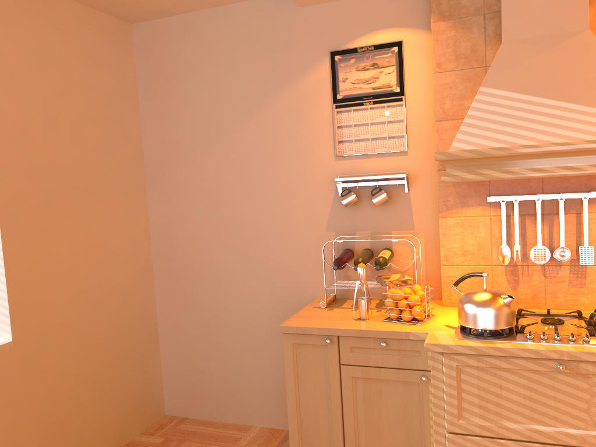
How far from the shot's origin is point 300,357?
2.59 meters

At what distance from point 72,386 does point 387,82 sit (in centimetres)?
244

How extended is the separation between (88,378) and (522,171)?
255 cm

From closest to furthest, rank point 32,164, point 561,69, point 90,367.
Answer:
1. point 561,69
2. point 32,164
3. point 90,367

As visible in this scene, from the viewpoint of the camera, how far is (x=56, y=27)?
2.84 m

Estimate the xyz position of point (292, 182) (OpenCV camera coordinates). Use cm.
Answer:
(-3, -25, 315)

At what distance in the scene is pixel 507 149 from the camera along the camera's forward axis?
2.06 meters

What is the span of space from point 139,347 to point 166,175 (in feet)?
3.80

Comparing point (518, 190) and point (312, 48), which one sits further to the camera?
point (312, 48)

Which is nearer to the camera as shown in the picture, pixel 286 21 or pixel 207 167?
pixel 286 21

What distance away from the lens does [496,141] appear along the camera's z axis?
6.99ft

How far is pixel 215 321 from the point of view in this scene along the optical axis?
3440mm

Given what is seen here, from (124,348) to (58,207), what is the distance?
1.02 m

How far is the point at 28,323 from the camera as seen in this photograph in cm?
262

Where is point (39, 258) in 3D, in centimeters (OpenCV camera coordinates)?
(-135, 18, 269)

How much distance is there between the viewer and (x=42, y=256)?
2709mm

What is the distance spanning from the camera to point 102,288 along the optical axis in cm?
311

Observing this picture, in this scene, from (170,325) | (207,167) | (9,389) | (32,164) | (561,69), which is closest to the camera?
(561,69)

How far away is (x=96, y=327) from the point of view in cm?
306

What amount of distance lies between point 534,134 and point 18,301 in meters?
2.50

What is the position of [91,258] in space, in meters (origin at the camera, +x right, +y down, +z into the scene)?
(-1.21, 0.20, 3.04)

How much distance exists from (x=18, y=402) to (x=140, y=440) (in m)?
0.98

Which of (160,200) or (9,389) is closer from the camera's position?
(9,389)
